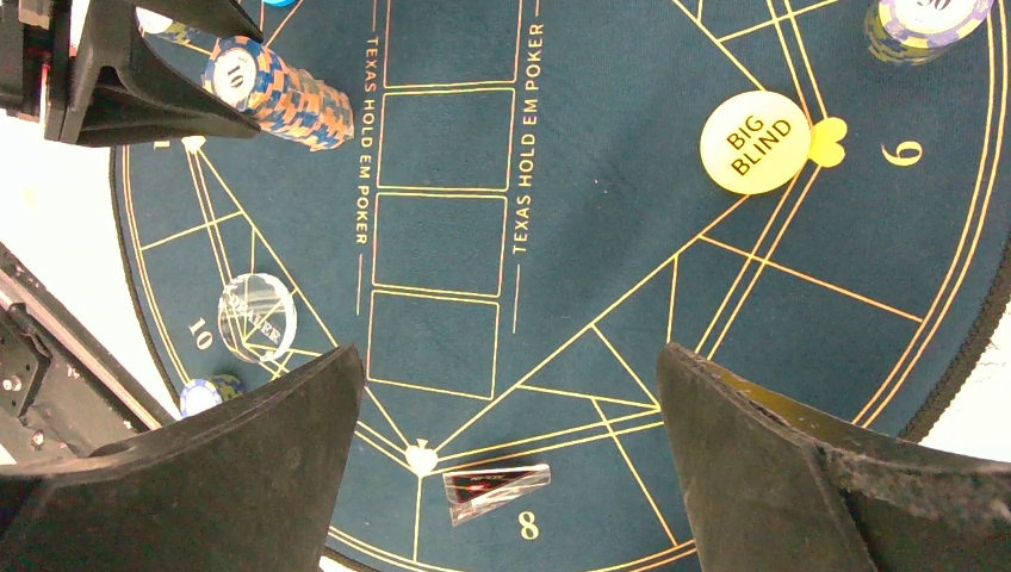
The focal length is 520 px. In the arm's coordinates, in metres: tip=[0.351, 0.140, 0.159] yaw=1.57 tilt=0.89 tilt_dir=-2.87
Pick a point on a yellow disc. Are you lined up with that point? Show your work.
Yellow disc: pixel (756, 131)
Spot straight below the gripper: (597, 316)
Error right in the image ~ 0.081 m
Error up in the image ~ 0.094 m
Image right, in the arm's axes = (cos(yaw), sin(yaw)) = (cos(1.57), sin(1.57)) = (0.001, 1.000)
Image up, in the arm's axes = (-sin(yaw), cos(yaw)) = (-1.000, 0.001)
Move = error right * image right + error up * image up = 0.081 * (0.001, 1.000) + 0.094 * (-1.000, 0.001) = (-0.094, 0.081) m
New position = tip + move = (0.351, 0.140) + (-0.094, 0.081) = (0.257, 0.221) m
Length of the move = sqrt((-0.094)**2 + 0.081**2) = 0.124 m
Lined up (within 0.02 m)? 0.124 >= 0.02, so no
